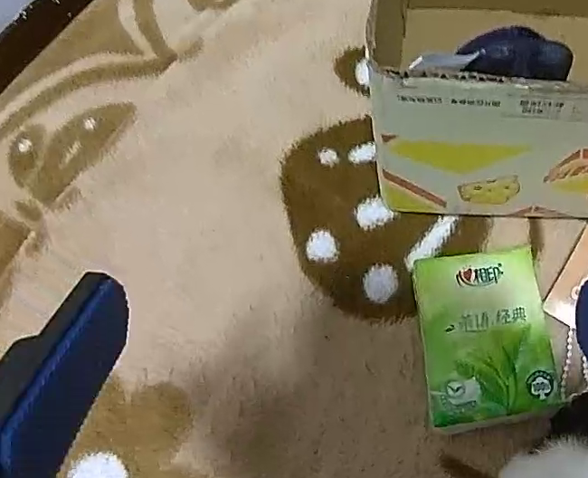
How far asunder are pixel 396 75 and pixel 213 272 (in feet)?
0.475

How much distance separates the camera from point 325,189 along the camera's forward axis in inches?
11.00

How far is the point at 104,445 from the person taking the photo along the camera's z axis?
0.245m

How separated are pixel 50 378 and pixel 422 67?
5.78 inches

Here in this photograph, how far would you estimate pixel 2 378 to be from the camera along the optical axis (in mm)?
79

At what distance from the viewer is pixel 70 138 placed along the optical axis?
35.0 cm

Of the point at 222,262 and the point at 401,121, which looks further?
the point at 222,262

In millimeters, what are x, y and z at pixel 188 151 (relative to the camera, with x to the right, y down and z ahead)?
(-60, -48, 309)

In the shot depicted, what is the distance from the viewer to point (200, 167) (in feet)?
0.996

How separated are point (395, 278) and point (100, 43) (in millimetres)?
286

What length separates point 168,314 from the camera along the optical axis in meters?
0.271

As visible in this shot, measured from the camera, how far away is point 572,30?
0.950 ft

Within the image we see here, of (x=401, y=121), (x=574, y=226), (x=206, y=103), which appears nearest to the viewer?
(x=401, y=121)

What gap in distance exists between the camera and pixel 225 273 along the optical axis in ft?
0.900

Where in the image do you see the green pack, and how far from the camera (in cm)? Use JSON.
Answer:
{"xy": [485, 337], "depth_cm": 21.2}

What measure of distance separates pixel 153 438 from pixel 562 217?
0.730ft

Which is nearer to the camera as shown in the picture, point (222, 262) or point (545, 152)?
point (545, 152)

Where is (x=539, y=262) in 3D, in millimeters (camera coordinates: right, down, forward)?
(116, 15, 249)
